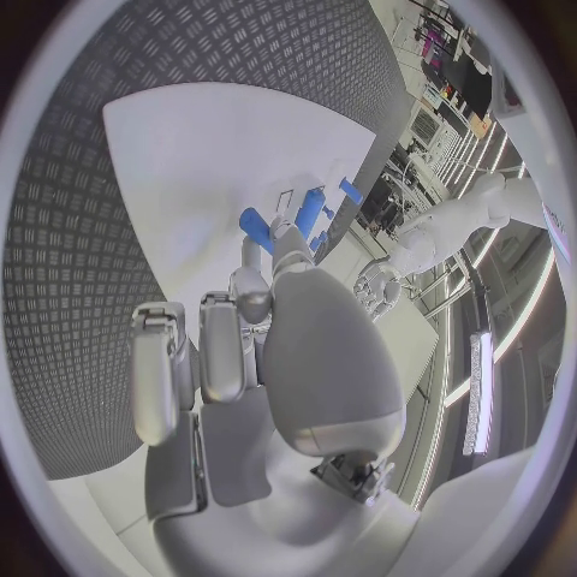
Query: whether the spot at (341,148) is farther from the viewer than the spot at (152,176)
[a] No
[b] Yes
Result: b
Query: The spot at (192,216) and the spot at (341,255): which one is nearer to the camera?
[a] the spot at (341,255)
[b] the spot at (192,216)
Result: b
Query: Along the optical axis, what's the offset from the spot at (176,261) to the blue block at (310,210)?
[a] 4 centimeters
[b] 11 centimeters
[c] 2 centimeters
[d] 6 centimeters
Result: d
